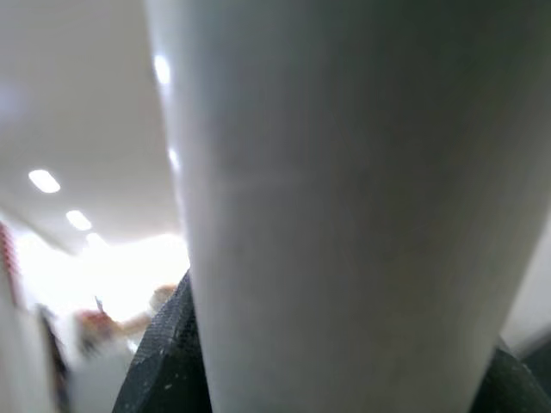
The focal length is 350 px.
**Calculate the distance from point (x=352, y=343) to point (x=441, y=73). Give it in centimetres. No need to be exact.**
approximately 5 cm

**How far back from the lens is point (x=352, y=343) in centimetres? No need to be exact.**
approximately 6 cm

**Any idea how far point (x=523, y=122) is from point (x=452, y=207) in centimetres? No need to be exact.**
approximately 2 cm

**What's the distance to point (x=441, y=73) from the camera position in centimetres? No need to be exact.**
approximately 5 cm

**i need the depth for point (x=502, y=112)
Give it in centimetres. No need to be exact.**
approximately 6 cm

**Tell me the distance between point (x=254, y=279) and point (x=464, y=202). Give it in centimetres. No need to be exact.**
approximately 4 cm

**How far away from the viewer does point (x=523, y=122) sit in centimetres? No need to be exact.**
approximately 6 cm

